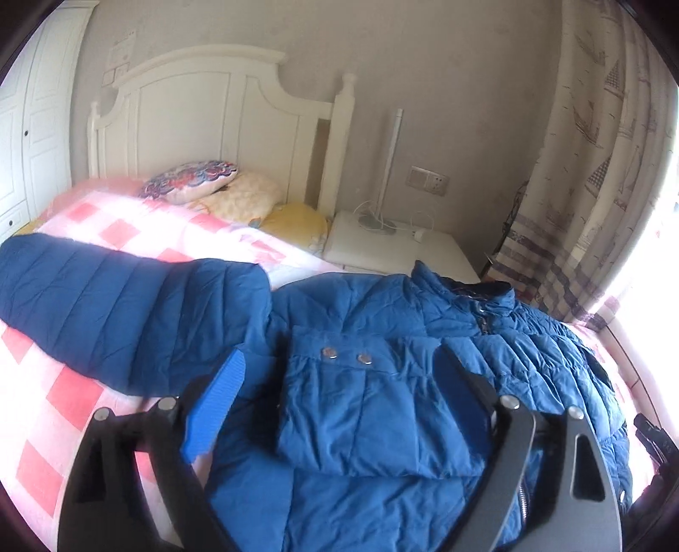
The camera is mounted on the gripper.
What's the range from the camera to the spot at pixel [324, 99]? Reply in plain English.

The camera is 830 mm from the spot at pixel [324, 99].

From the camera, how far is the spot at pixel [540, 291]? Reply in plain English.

Somewhere near 694 mm.

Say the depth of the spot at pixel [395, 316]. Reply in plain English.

Around 309 mm.

